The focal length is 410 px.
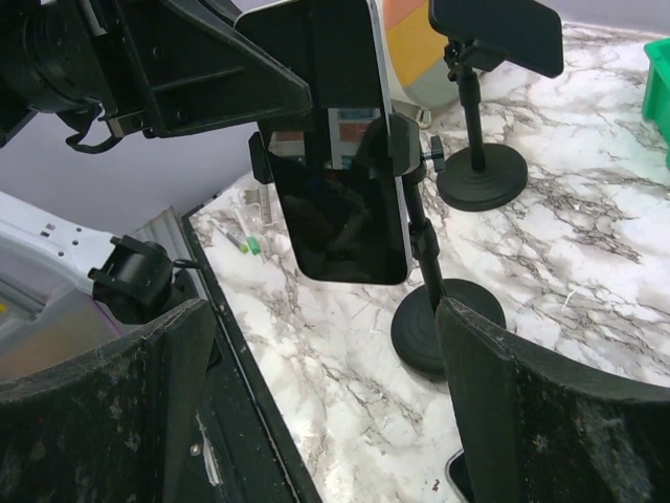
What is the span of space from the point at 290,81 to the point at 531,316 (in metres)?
0.33

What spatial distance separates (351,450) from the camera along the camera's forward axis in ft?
1.27

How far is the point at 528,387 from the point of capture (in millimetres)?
76

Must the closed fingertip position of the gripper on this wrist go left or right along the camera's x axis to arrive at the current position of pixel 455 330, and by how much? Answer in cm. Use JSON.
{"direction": "right", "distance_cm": 4.1}

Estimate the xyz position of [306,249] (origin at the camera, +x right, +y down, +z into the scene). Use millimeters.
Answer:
(-18, -3, 230)

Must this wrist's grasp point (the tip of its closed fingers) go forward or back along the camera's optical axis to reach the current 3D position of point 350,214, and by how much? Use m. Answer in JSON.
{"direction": "forward", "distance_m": 0.058}

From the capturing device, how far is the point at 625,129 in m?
0.50

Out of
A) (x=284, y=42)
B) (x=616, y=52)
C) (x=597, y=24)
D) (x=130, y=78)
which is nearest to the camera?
(x=284, y=42)

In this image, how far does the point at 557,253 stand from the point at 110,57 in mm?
426

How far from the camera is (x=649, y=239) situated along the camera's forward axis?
0.40 metres

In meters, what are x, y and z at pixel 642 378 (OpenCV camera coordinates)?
(0.251, 0.103, 0.335)

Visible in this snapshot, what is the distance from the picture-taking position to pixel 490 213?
496 mm

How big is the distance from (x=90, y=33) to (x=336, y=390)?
1.190ft

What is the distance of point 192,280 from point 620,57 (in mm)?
706

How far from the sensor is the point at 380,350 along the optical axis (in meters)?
0.44

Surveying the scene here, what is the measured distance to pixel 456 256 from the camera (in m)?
0.48

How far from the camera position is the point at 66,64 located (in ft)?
0.71

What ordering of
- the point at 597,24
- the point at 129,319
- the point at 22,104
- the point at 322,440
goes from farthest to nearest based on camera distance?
the point at 597,24, the point at 129,319, the point at 322,440, the point at 22,104

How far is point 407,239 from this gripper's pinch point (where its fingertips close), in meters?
0.08

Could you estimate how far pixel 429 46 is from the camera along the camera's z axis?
550 mm

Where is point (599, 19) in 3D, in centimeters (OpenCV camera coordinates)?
(41.7, -37.5, 64.7)

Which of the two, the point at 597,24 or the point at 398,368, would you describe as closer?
the point at 398,368

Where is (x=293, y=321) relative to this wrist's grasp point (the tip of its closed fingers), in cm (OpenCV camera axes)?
(-4.9, 6.3, 35.8)

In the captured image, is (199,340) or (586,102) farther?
(586,102)

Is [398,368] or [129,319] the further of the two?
[129,319]

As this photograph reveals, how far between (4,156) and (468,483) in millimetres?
752

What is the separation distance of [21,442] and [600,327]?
424 millimetres
